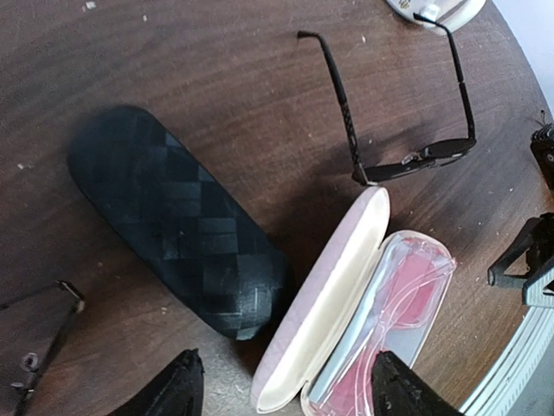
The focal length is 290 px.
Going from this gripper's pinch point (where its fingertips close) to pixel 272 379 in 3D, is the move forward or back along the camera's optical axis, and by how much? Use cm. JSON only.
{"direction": "forward", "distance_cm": 4.6}

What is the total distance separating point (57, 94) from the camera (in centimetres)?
15.0

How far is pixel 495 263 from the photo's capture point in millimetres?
193

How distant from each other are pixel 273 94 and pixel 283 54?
0.135 ft

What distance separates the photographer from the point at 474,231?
0.270m

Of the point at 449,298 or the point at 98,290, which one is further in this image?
the point at 449,298

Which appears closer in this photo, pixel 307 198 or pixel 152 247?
pixel 152 247

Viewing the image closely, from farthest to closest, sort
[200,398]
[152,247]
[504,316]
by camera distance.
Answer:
[504,316], [152,247], [200,398]

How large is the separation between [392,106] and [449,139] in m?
0.066

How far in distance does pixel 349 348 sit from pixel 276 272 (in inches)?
3.24

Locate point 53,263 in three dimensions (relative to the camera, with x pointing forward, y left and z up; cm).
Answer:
(14.4, 14.7, -3.0)

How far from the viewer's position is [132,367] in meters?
0.154

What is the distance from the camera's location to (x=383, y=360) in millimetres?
84

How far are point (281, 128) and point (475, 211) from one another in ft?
0.755

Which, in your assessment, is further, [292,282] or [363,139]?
[363,139]

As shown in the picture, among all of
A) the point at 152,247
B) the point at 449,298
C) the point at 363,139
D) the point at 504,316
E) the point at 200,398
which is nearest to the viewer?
the point at 200,398

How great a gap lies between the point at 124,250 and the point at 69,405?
12.2 centimetres

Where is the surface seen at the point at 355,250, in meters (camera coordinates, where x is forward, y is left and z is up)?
(0.170, -0.042, -0.020)

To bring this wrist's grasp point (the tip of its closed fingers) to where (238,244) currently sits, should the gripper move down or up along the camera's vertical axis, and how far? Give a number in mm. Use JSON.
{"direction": "up", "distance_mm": 38}

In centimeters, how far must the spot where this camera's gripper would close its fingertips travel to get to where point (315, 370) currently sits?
10.7

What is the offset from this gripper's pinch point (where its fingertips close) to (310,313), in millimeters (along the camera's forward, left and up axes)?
(54, -13, 2)

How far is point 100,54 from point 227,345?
0.743 ft

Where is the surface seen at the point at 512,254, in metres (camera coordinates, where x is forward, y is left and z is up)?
(0.190, -0.190, -0.031)

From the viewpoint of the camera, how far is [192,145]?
0.182m

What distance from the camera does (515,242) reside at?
0.194 m

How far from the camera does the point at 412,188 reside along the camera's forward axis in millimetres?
241

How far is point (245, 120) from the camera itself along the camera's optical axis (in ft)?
0.642
